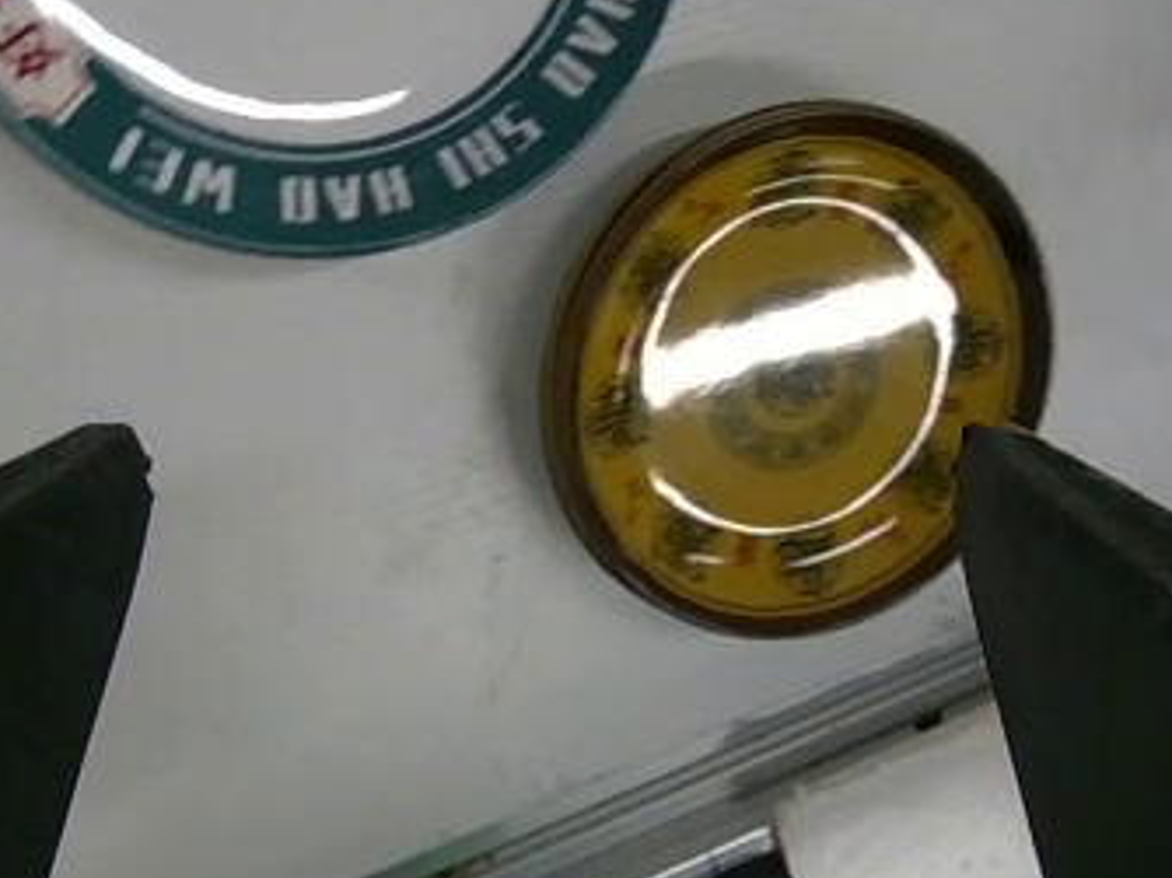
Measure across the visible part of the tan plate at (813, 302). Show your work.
Actual span: about 14.8 cm
Opposite edges: (650, 599), (937, 134)
Apparent span = sqrt((937 - 650)^2 + (599 - 134)^2) = 546 px
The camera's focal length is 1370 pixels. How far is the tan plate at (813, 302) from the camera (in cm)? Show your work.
Distance = focal length * actual span / apparent span = 1370 * 14.8 / 546 = 37.1 cm
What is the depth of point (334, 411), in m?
0.35
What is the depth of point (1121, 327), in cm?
44.2
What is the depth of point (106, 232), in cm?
32.6
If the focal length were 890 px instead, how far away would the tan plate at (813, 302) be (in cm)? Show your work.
Distance = focal length * actual span / apparent span = 890 * 14.8 / 546 = 24.1 cm
